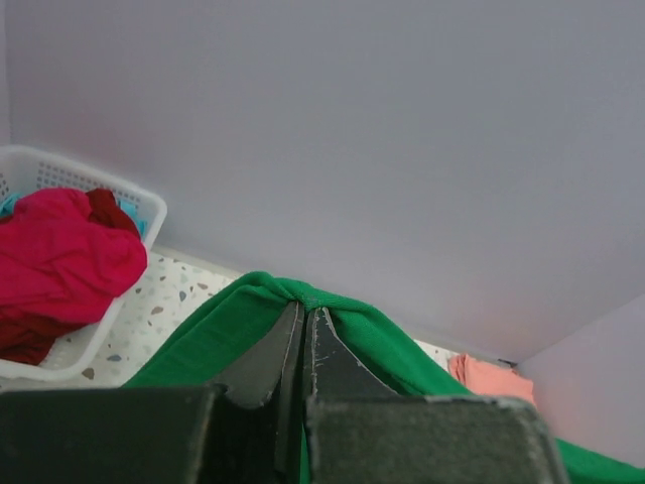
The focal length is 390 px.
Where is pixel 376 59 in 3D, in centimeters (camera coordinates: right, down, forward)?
(6.2, -24.4, 51.5)

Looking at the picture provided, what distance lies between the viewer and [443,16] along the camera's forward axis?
1.558 feet

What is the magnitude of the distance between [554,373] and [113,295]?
960 millimetres

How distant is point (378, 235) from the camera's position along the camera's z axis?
733 mm

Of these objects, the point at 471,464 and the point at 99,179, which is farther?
the point at 99,179

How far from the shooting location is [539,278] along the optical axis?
0.801 meters

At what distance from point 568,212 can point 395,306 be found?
1.276ft

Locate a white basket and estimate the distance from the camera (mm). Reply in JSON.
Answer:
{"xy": [151, 207], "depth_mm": 679}

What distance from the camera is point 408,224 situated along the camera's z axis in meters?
0.712

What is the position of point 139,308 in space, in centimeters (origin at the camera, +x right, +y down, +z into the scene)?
(-31.9, 10.6, 65.7)

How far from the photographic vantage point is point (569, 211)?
67.7 centimetres

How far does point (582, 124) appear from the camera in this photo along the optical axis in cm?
56.5

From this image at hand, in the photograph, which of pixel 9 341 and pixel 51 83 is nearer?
pixel 9 341

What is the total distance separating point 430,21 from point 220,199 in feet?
1.399

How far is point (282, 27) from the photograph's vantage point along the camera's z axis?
492mm

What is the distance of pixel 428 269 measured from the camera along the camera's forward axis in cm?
79.3

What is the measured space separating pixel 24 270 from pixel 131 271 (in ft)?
0.426

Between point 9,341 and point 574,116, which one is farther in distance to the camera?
point 574,116
